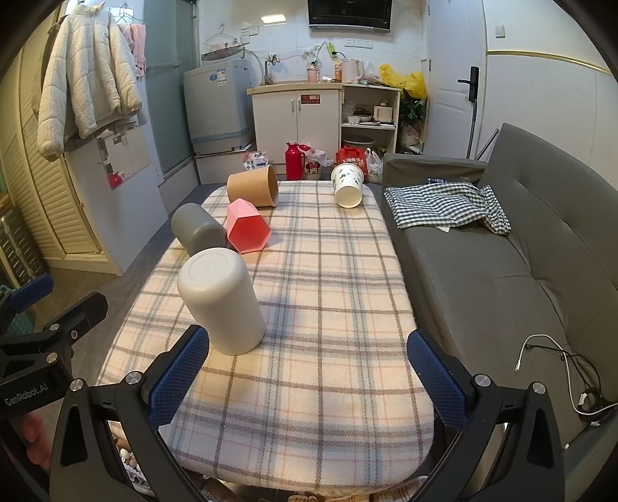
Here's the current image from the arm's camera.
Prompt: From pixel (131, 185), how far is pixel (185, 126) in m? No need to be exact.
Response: 0.88 m

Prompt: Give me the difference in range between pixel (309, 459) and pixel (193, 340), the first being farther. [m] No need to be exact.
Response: 0.07 m

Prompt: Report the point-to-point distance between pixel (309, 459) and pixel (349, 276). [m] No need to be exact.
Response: 0.24 m

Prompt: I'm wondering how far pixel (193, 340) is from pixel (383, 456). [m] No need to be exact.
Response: 0.19 m

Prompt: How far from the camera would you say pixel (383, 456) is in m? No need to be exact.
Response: 0.15 m

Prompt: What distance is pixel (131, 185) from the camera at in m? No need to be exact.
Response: 1.09 m

